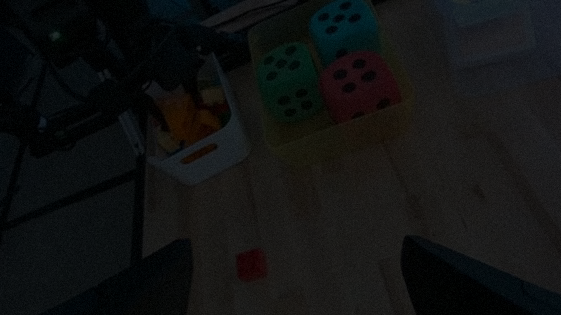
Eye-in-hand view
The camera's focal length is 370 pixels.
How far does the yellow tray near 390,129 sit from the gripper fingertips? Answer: About 383 mm straight-line.
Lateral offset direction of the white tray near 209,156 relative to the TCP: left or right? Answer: The answer is left.
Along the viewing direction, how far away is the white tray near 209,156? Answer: It's roughly 508 mm from the lens.
